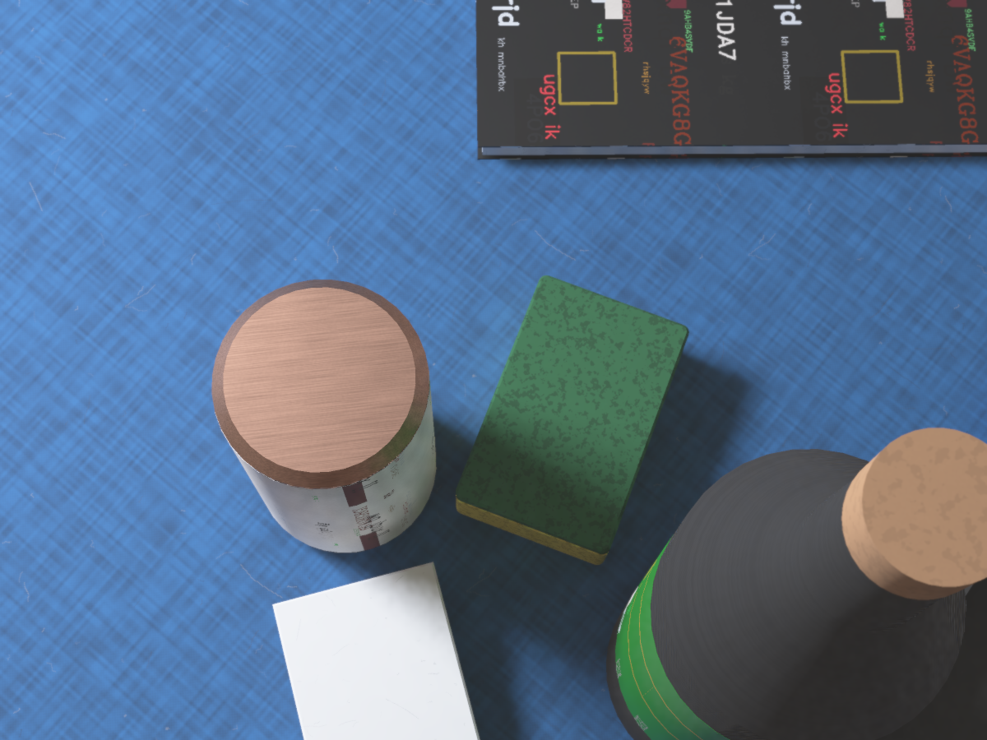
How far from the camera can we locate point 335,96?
654 millimetres

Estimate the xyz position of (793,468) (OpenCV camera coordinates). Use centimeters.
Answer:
(7.4, 2.4, 40.4)

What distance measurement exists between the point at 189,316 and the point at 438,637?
160 mm

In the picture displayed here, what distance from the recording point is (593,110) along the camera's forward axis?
640 mm

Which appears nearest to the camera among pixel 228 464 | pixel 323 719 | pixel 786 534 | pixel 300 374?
pixel 786 534

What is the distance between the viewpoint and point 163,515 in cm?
60.6

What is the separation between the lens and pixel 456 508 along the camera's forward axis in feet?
1.984

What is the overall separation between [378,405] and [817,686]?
168mm

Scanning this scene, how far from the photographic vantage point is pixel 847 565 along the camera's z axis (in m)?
0.326

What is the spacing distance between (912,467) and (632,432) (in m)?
0.282

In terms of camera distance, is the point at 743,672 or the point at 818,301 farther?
the point at 818,301

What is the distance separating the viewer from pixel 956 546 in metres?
0.303

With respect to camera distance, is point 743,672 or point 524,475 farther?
point 524,475

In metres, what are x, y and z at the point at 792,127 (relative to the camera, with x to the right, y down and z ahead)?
(0.116, -0.095, 0.639)

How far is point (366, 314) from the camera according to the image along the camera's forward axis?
50.1 centimetres

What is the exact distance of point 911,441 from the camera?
12.12 inches

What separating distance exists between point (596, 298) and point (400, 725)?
0.550ft

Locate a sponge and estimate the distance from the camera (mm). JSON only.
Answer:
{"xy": [571, 419], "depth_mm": 588}
